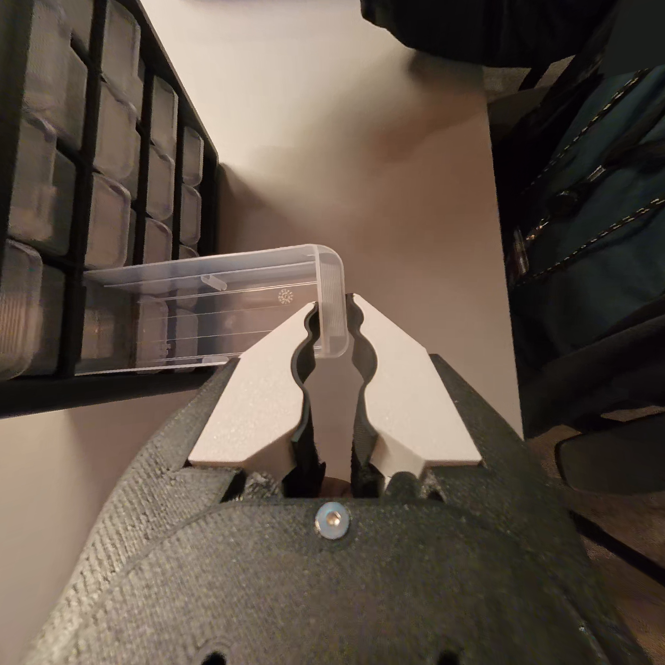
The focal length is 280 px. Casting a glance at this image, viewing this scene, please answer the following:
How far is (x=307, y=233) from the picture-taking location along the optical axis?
0.32 metres

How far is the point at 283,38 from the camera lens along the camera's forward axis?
1.154 ft

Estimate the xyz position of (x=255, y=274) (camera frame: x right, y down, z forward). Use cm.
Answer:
(-4.7, -3.5, 16.8)

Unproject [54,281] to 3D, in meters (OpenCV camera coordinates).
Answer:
(-0.139, -0.025, 0.139)

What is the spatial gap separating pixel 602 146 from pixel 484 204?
129 mm

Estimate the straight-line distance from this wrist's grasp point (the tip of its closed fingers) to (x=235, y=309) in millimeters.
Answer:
66

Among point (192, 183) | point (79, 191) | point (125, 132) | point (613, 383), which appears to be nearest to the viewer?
point (79, 191)

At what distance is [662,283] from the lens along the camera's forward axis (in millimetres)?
277

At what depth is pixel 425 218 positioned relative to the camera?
32.4cm

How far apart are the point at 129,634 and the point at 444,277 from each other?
333mm

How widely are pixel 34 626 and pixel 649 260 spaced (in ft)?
2.29

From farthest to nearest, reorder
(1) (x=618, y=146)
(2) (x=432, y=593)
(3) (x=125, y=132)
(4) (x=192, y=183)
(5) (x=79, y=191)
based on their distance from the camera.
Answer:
(1) (x=618, y=146) → (4) (x=192, y=183) → (3) (x=125, y=132) → (5) (x=79, y=191) → (2) (x=432, y=593)

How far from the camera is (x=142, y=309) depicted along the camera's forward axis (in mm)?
191

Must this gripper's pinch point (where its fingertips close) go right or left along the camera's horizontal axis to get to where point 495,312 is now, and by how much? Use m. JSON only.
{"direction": "right", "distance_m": 0.181}

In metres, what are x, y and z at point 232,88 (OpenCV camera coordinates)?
(-0.122, -0.299, 0.342)

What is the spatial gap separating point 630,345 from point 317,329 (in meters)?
0.37

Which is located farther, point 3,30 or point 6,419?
point 6,419

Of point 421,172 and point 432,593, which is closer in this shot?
point 432,593

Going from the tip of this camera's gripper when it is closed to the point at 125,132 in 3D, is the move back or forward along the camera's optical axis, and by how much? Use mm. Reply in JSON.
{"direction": "forward", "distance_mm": 29}

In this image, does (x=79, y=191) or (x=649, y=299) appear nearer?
(x=79, y=191)

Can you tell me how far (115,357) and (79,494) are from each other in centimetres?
21.5

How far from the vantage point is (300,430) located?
71 mm

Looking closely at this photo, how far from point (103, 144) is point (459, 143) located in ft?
1.17

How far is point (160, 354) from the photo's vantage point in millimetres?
190

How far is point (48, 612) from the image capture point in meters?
0.27

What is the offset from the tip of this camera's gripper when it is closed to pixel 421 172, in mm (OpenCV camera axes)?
(105, -173, 178)

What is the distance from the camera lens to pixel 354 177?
32.9 centimetres
